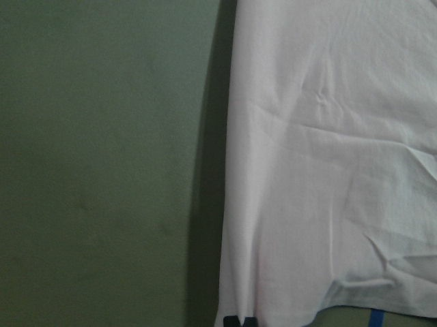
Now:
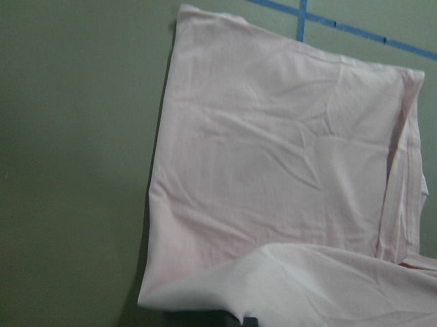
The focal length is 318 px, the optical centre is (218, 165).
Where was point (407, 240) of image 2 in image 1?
out of view
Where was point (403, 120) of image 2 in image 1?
out of view
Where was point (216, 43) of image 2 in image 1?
out of view
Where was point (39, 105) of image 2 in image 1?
out of view
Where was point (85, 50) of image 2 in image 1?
out of view
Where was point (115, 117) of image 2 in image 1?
out of view
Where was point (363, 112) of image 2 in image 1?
out of view
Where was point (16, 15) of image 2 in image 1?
out of view
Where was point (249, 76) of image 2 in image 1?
out of view
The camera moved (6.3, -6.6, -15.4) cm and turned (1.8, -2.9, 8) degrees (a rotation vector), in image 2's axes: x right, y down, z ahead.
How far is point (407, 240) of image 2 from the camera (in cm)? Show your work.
Same point in image 1: out of view, so can't triangulate
Depth: about 39.5 cm
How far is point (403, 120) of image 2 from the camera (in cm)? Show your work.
Same point in image 1: out of view, so can't triangulate
Depth: about 41.6 cm
